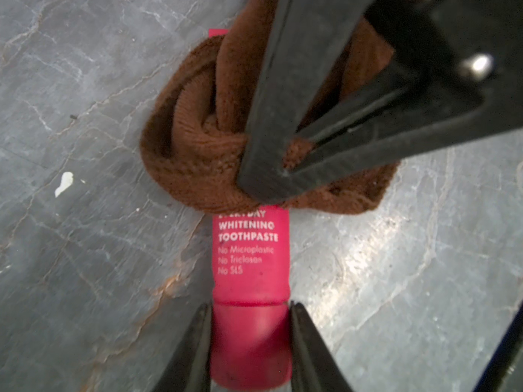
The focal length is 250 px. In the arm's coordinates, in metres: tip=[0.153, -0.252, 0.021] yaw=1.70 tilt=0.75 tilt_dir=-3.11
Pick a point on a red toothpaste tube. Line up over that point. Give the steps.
Red toothpaste tube: pixel (250, 361)
Going straight down, the gripper lands at: (246, 304)
Error right in the image ~ -0.001 m
Error up in the image ~ -0.009 m
Image right, in the arm's axes = (cos(yaw), sin(yaw)) = (cos(1.70), sin(1.70)) = (-0.129, 0.992)
Image up, in the arm's axes = (-sin(yaw), cos(yaw)) = (-0.992, -0.129)
Move = error right * image right + error up * image up = -0.001 * (-0.129, 0.992) + (-0.009) * (-0.992, -0.129) = (0.009, 0.000) m
Target = tip + move = (0.153, -0.252) + (0.009, 0.000) = (0.162, -0.252) m
Distance to move = sqrt(0.009**2 + 0.000**2) = 0.009 m
Lined up already (within 0.02 m)? 0.009 < 0.02, so yes
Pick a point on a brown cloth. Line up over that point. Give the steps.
Brown cloth: pixel (192, 136)
Going straight down, the gripper lands at: (246, 304)
Error right in the image ~ -0.021 m
Error up in the image ~ 0.056 m
Image right, in the arm's axes = (cos(yaw), sin(yaw)) = (cos(1.70), sin(1.70)) = (-0.129, 0.992)
Image up, in the arm's axes = (-sin(yaw), cos(yaw)) = (-0.992, -0.129)
Move = error right * image right + error up * image up = -0.021 * (-0.129, 0.992) + 0.056 * (-0.992, -0.129) = (-0.053, -0.028) m
Target = tip + move = (0.153, -0.252) + (-0.053, -0.028) = (0.100, -0.280) m
Distance to move = sqrt((-0.053)**2 + (-0.028)**2) = 0.060 m
Lined up already (within 0.02 m)? 0.060 >= 0.02, so no
